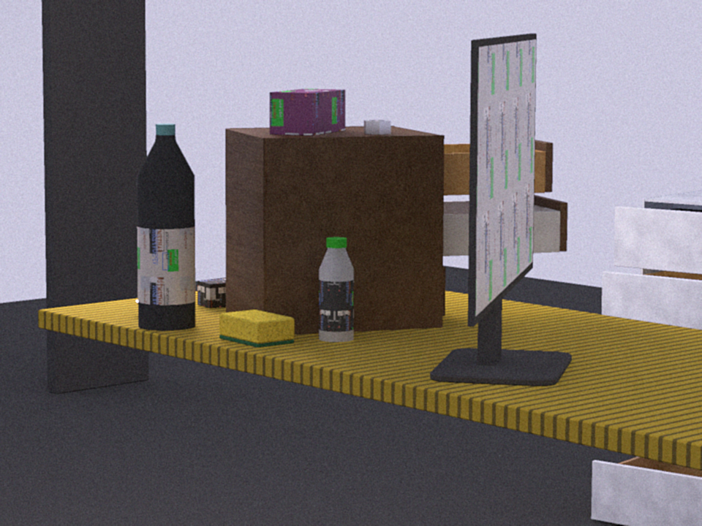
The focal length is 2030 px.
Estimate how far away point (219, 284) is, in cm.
329.8
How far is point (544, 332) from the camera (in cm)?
307.4
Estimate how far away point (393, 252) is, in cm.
307.2
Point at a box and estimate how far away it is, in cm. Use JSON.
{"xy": [306, 112], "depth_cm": 305.3}
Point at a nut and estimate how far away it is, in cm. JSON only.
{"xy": [376, 126], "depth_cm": 308.6}
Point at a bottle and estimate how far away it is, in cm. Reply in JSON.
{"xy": [166, 237], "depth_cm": 305.2}
